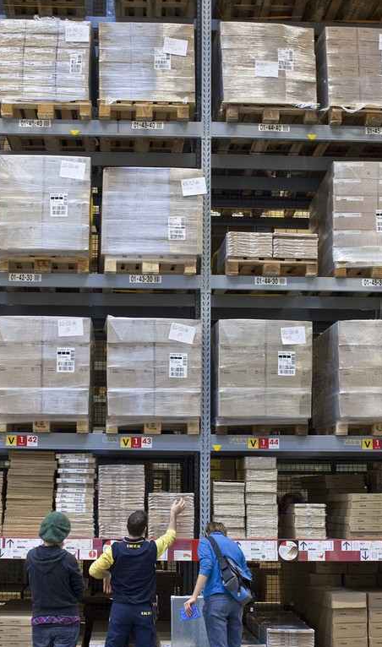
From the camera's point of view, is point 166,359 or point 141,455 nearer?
point 166,359

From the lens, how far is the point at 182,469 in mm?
10205

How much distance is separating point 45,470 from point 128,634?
171 cm

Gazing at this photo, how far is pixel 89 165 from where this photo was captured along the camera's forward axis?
27.6 feet

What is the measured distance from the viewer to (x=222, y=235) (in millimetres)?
10609

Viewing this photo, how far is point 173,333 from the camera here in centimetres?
814

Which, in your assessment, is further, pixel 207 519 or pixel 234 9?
pixel 234 9

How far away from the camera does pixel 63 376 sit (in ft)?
26.3

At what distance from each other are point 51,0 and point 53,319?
3705mm

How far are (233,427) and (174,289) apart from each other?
1.50 metres

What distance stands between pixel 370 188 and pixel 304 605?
4322 millimetres

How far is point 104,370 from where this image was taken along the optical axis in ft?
31.7

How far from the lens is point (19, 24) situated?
8.64m

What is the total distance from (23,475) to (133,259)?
2.27 metres

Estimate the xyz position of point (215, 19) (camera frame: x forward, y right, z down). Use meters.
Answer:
(9.70, 0.26, -3.30)

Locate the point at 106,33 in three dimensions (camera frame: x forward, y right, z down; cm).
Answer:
(869, -82, -283)

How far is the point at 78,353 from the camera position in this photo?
8.07 m

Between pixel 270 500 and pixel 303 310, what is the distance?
2965mm

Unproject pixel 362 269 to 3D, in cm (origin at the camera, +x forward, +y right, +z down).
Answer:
(868, 168, -52)

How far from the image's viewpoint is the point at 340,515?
8.54 metres

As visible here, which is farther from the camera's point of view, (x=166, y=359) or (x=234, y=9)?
(x=234, y=9)
